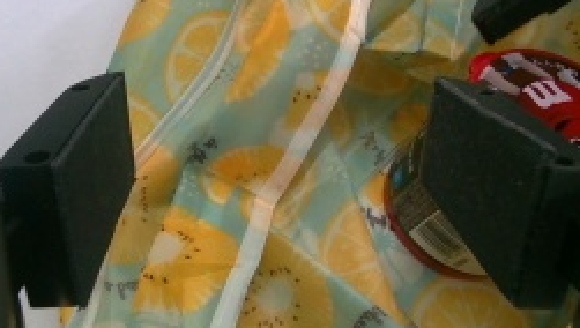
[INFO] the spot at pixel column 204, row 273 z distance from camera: 152 millimetres
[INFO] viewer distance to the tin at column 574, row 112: 172 millimetres
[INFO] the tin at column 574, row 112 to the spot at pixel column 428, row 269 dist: 84 millimetres
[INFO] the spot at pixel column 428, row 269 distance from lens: 217 millimetres
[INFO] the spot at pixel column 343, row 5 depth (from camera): 188 millimetres
